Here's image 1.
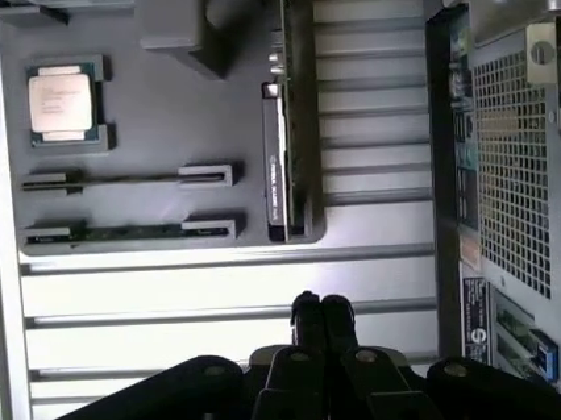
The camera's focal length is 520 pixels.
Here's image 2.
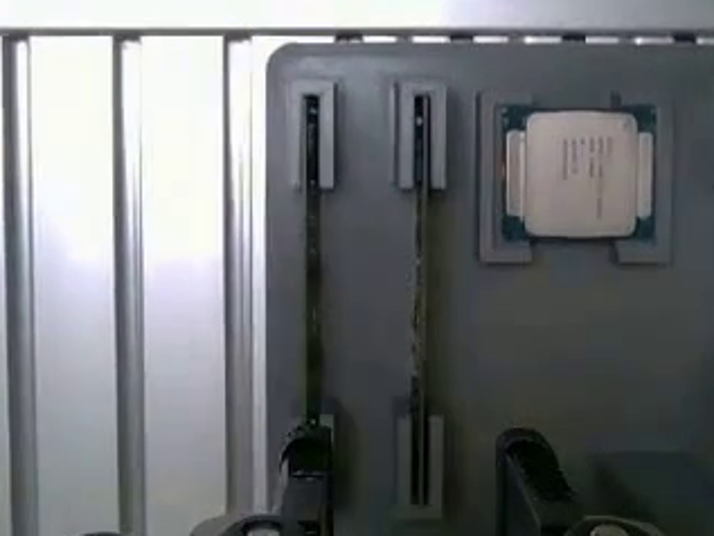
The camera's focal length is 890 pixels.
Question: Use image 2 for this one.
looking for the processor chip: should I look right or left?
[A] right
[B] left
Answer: [A] right

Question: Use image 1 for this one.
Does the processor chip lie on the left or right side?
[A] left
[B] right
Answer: [A] left

